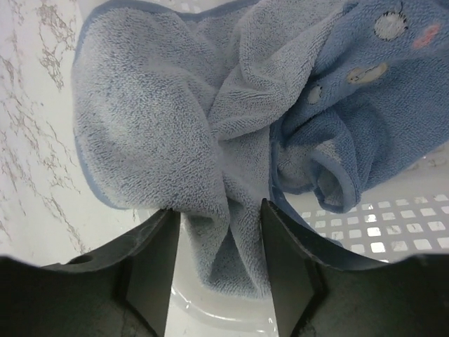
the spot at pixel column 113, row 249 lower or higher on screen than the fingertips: Lower
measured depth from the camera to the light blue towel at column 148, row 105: 13.4 cm
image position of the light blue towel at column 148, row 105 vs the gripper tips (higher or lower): Higher
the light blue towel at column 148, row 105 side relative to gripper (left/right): Left
